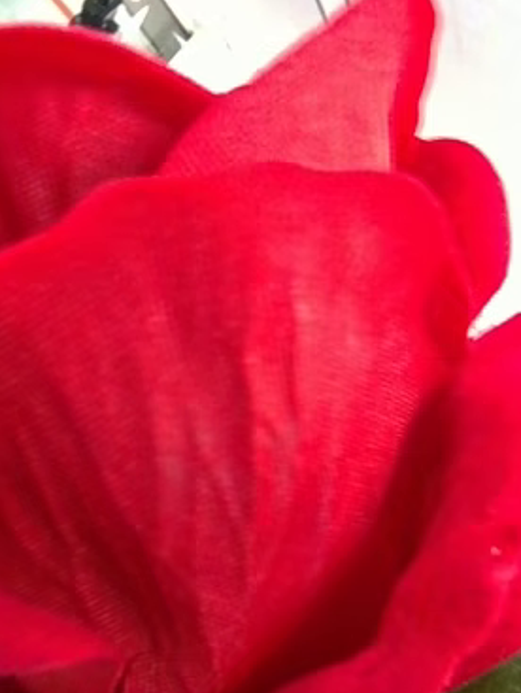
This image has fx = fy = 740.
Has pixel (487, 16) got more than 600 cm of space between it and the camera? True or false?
False.
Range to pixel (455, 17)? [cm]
363.8 cm or so.
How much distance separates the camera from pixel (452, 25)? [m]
Around 3.706 m.
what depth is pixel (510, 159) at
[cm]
Roughly 432.8 cm.
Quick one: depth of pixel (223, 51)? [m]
The depth is 5.996 m.
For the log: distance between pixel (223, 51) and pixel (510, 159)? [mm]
I get 2697 mm.
